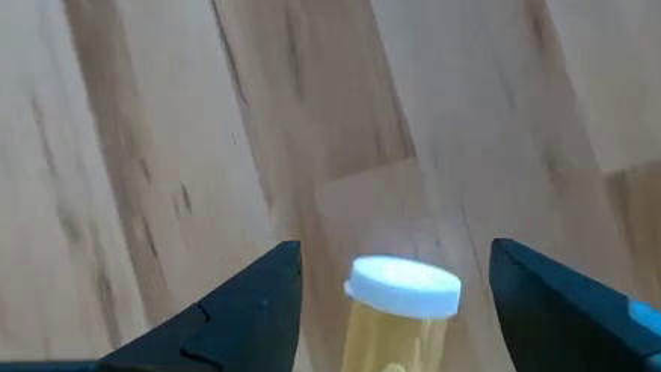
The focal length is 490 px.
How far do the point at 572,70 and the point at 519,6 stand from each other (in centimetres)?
2.2

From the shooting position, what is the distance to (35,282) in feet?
0.492

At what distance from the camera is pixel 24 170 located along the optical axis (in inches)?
5.92

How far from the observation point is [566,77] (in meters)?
0.123

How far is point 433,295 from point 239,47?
0.086 metres

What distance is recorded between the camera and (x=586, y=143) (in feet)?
0.400

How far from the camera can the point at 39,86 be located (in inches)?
5.88

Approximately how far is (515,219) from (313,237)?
0.178 ft

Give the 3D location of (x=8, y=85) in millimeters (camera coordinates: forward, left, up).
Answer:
(151, 97, 31)

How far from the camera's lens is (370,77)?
5.18 inches

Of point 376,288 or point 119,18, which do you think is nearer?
point 376,288

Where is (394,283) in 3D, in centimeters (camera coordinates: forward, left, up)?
(12.0, -1.6, -2.4)

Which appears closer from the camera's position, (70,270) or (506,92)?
(506,92)

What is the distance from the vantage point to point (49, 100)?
0.488 ft

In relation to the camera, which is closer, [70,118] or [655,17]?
[655,17]

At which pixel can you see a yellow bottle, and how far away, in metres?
[391, 341], 0.124 metres

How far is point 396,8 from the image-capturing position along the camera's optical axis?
0.427ft

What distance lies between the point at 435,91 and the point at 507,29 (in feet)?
0.082
